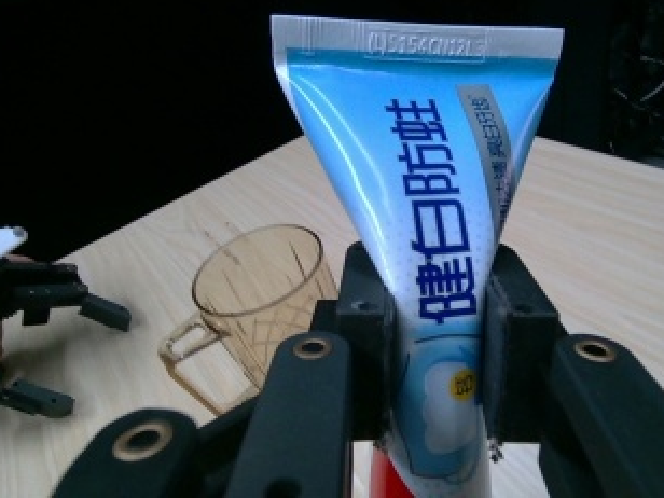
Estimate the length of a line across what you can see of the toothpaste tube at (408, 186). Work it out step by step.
Actual size ≈ 8.6 cm
Endpoints: (395, 465), (417, 24)
Size in the image = √((417 − 395)² + (465 − 24)²) = 442 px
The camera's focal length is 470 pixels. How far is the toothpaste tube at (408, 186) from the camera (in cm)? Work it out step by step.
Distance = focal length × actual size / size in the image = 470 × 8.6 / 442 = 9.1 cm
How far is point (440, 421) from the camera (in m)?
0.08
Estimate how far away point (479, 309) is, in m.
0.09
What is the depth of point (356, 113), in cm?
9.2
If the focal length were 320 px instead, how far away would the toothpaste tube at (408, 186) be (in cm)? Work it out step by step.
Distance = focal length × actual size / size in the image = 320 × 8.6 / 442 = 6.2 cm
